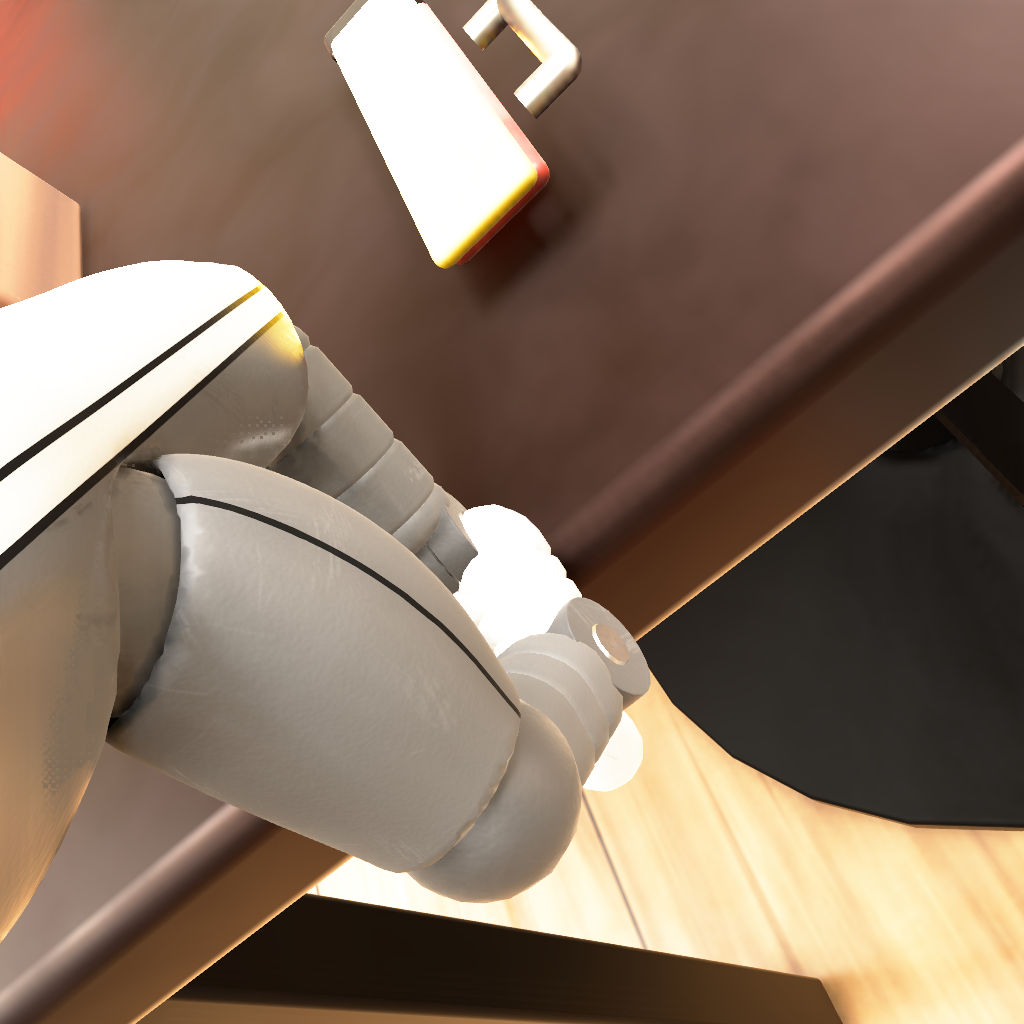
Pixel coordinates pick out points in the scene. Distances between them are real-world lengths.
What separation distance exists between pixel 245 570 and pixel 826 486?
0.364ft

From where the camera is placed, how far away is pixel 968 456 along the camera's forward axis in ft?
2.730

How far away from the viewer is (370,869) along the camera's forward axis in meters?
1.163

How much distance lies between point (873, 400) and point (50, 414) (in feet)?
0.390

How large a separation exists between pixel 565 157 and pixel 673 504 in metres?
0.086

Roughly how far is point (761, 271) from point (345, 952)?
36.5cm

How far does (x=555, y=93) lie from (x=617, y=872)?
899mm

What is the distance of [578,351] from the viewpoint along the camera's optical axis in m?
0.175

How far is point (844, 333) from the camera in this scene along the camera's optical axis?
0.143m

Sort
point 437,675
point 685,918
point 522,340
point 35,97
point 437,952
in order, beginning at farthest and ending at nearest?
point 685,918
point 35,97
point 437,952
point 522,340
point 437,675

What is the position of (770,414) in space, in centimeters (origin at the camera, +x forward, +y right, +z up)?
(14.8, 3.9, 1.5)

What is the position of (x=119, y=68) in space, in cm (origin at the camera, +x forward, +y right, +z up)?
(45.1, -18.1, 20.5)

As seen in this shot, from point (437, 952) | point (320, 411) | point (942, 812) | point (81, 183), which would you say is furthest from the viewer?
point (942, 812)

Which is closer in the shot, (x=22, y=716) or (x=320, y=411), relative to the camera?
(x=22, y=716)

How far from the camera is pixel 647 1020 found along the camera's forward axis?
1.854 feet

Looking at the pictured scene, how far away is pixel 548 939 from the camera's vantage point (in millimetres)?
541

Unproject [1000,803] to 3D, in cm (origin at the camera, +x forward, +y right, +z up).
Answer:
(75.3, 37.6, -22.4)

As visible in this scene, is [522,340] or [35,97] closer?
[522,340]

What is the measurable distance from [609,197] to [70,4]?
540 millimetres

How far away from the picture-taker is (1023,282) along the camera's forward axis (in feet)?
0.472

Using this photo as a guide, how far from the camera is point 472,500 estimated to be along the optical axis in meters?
0.177

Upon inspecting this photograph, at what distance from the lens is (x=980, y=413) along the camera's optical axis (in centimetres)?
65.6

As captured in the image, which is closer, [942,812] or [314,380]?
[314,380]
